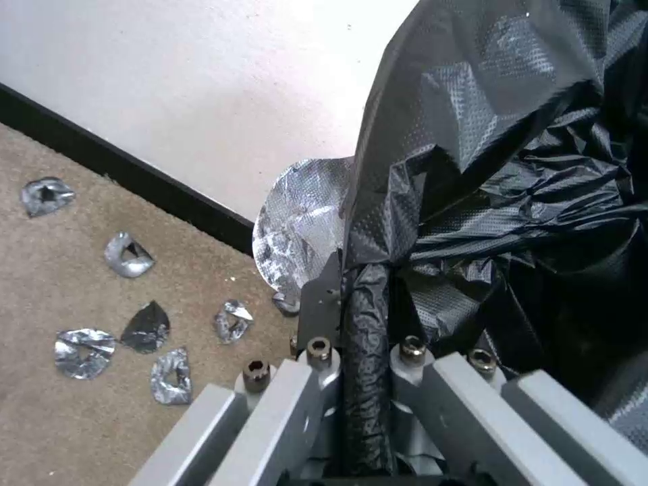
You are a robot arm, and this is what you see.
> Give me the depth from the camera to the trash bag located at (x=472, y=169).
The depth is 0.126 metres.
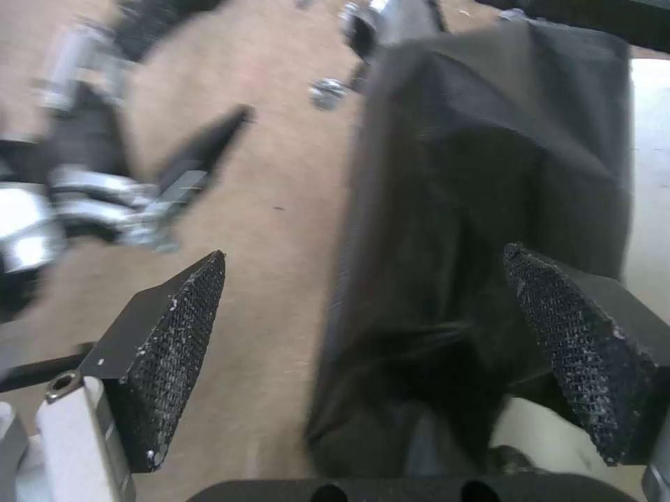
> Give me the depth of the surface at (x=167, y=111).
The depth is 0.458 metres.
